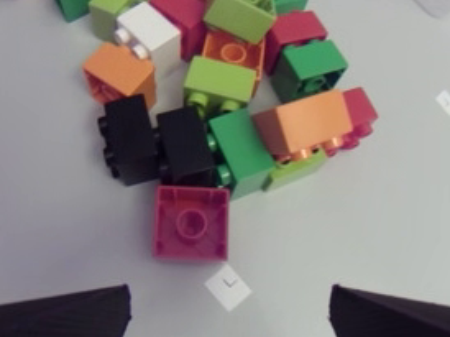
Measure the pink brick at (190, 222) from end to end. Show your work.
Physical size ≈ 3.2 cm
Endpoints: (189, 261), (192, 188)
Apparent size = sqrt((192 - 189)^2 + (261 - 188)^2) = 73 px
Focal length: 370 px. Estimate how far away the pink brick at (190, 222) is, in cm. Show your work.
Distance = focal length * physical size / apparent size = 370 * 3.2 / 73 = 16.2 cm
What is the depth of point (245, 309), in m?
0.17
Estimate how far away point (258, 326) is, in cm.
17.3
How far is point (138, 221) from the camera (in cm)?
17.9
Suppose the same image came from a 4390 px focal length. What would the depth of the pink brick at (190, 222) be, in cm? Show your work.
Distance = focal length * physical size / apparent size = 4390 * 3.2 / 73 = 192.4 cm
